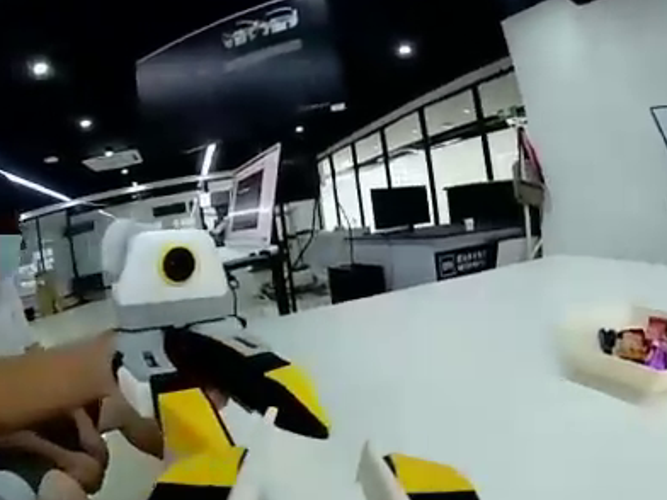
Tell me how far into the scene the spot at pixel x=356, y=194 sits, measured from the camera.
Depth: 5.739 m.
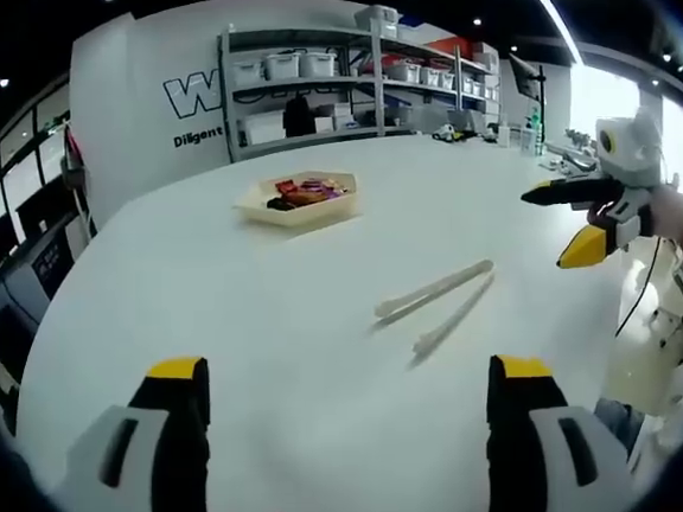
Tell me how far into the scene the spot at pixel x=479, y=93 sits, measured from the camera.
Depth: 2.982 m.
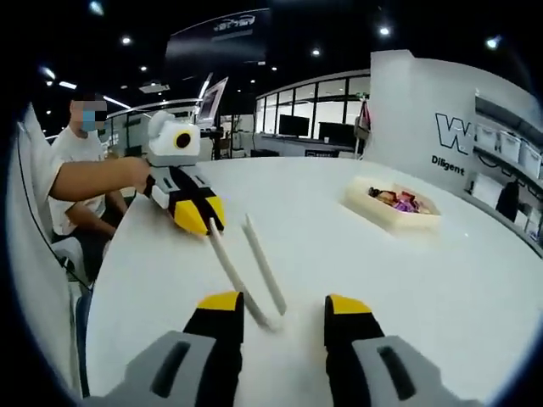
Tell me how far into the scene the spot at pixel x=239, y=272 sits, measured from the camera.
Depth: 0.148 m.
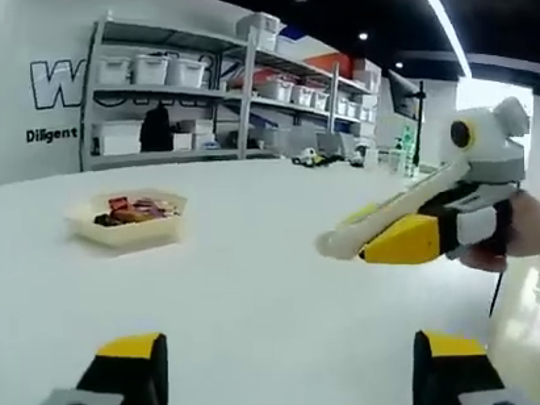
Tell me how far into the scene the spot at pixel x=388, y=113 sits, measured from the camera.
Depth: 5.077 m.
